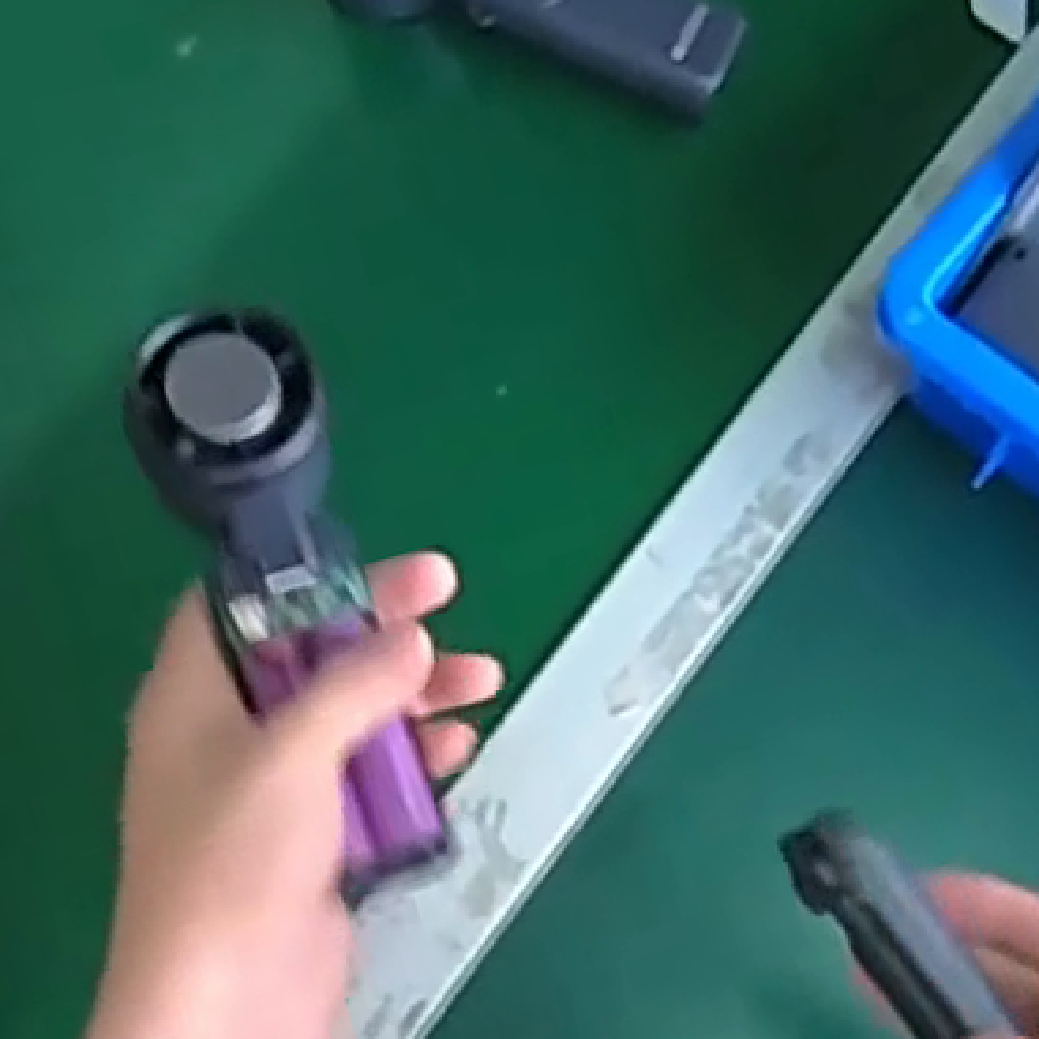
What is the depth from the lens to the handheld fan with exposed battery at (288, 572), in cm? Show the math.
Edge pixels: (187, 314), (382, 890)
Actual span across the view ≈ 16.9 cm
Span in the image = √((382 - 187)² + (890 - 314)²) = 608 px
Focal length ≈ 1720 px
Depth = focal length · actual span / span in the image = 1720 · 16.9 / 608 = 47.8 cm
